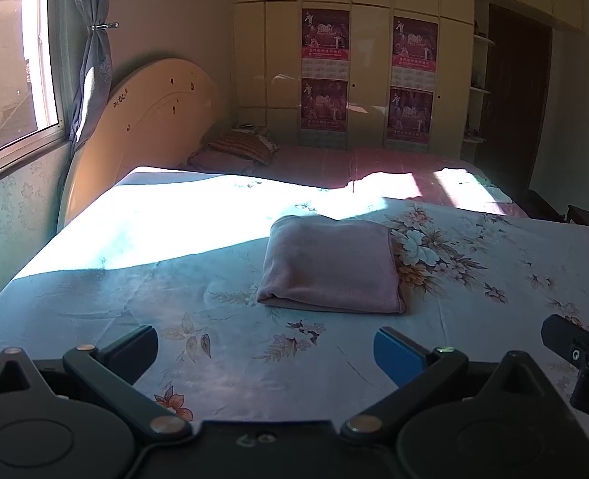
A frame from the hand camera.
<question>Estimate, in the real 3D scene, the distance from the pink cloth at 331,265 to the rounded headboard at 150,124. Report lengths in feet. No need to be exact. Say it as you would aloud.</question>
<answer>Four feet</answer>
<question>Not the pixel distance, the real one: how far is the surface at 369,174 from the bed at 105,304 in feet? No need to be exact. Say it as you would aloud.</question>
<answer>Five feet</answer>
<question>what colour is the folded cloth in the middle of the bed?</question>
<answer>the folded cloth is pink.</answer>
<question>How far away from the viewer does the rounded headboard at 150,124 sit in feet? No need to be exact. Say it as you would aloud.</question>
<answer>Five feet</answer>
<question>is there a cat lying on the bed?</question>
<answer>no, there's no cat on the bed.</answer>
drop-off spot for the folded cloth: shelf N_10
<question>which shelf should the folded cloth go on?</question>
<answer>the folded cloth should go on shelf N_10.</answer>
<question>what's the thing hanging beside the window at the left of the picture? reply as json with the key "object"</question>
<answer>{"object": "curtain"}</answer>
